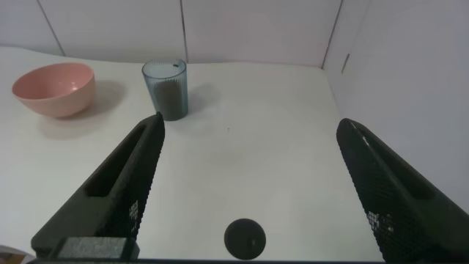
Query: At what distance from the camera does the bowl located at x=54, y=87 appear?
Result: Approx. 53.8cm
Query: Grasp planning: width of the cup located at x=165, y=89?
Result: Approx. 7.5cm
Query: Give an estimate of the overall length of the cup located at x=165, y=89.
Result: Approx. 12.5cm
